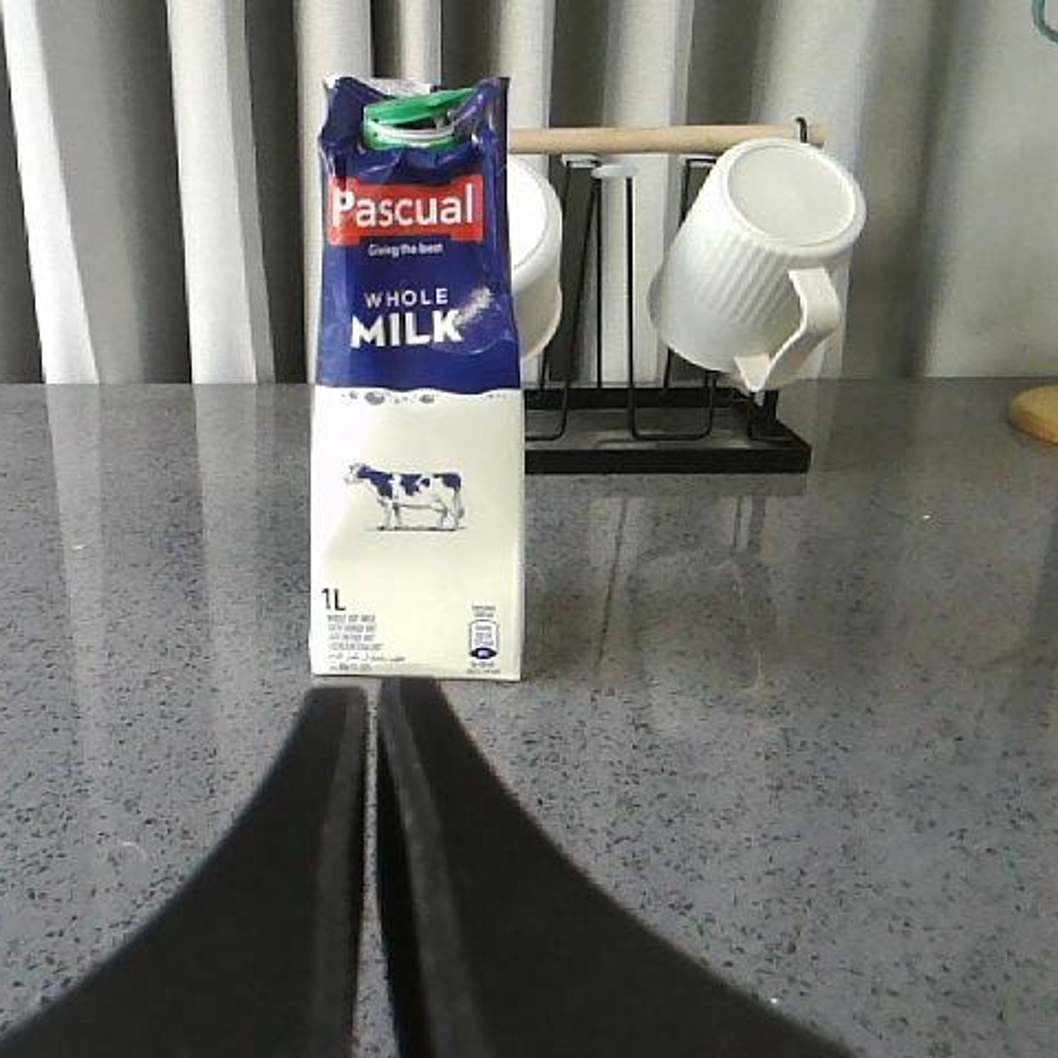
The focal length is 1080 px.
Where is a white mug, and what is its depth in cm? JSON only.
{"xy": [743, 303], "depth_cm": 53.3}
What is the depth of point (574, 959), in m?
0.066
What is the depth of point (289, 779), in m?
0.090
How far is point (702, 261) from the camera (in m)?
0.537
